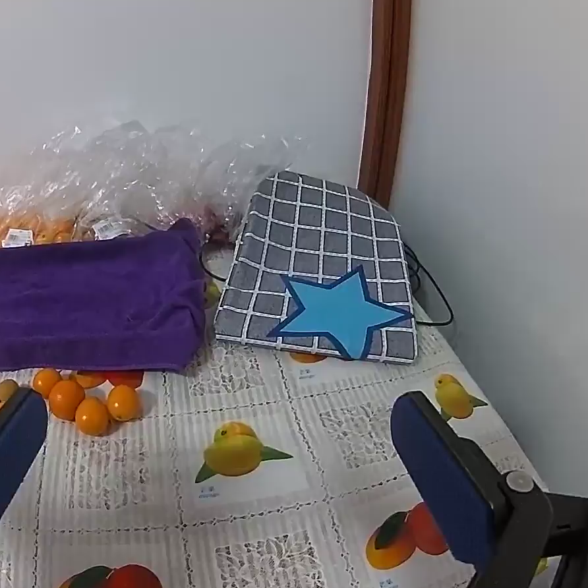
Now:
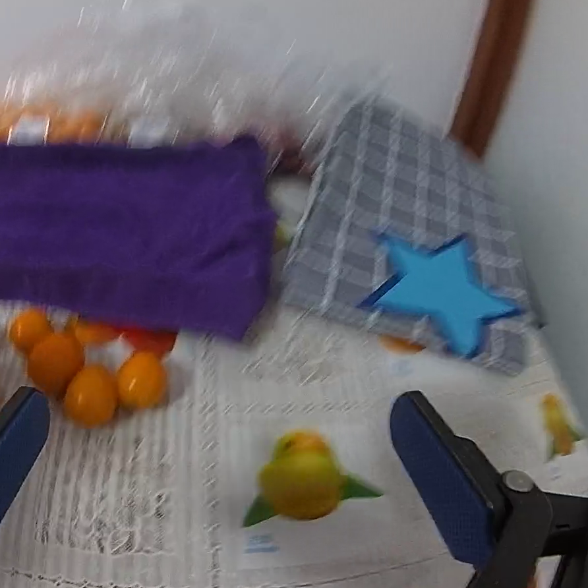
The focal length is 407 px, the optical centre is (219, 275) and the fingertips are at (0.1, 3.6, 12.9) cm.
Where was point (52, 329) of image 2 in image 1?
[61, 378]
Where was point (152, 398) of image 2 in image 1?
[131, 413]
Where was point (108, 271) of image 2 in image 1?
[93, 337]
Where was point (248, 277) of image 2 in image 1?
[185, 327]
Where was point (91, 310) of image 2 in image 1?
[85, 365]
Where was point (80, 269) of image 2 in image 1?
[74, 338]
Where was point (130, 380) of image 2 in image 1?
[115, 402]
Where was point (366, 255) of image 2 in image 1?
[279, 294]
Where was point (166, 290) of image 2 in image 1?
[132, 344]
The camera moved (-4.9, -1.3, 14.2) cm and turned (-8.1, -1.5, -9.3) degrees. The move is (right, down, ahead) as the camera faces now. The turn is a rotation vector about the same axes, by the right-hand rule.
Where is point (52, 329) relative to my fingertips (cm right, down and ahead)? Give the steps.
Match in image 1: (61, 378)
Lens distortion: too large to triangulate
Depth ≈ 26.0 cm
Right of the camera ≈ -11.4 cm
Down from the camera ≈ 3.7 cm
From the fingertips = (right, down, depth) - fingertips = (-11.4, 3.7, 26.0) - (0.1, 3.6, 12.9) = (-11.5, 0.1, 13.1) cm
Between the fingers? no
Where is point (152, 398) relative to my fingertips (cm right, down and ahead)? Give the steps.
Match in image 1: (131, 413)
Lens distortion: small
With the camera's turn undone = (131, 413) rotated by (8.1, 1.5, 9.3) degrees = (129, 337)
Shift in y = 337 - 398 = -61 px
Pixels from centre = 337 - 275 = 62 px
Depth = (focal length × move down - pixels from centre × move ahead) / shift = (407 × (-1.3) - 62 × 14.2) / (-61) = (-529.1 - 880.4) / (-61) = -1409.5 / (-61) = 23.1 cm
Right of the camera ≈ -3.9 cm
Down from the camera ≈ 7.3 cm
From the fingertips = (right, down, depth) - fingertips = (-3.9, 7.3, 23.1) - (0.1, 3.6, 12.9) = (-4.0, 3.7, 10.2) cm
Between the fingers? no
